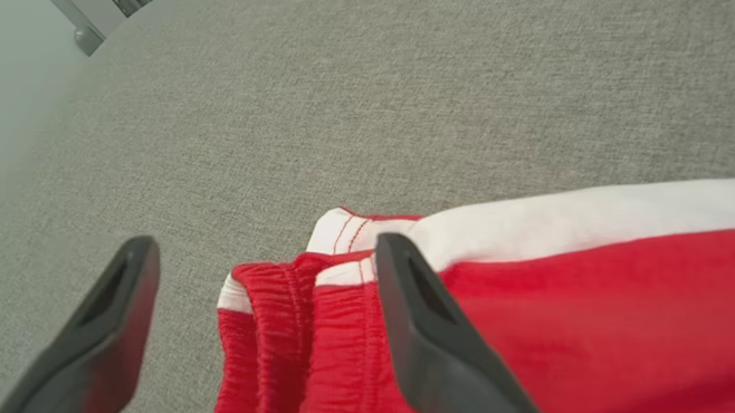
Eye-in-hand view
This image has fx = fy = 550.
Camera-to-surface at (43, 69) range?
25.3 inches
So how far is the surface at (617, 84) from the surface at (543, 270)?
2.9 inches
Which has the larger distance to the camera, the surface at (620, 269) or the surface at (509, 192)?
The surface at (509, 192)
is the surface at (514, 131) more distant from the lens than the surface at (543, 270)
Yes
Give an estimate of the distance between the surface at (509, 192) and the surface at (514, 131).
1.1 inches
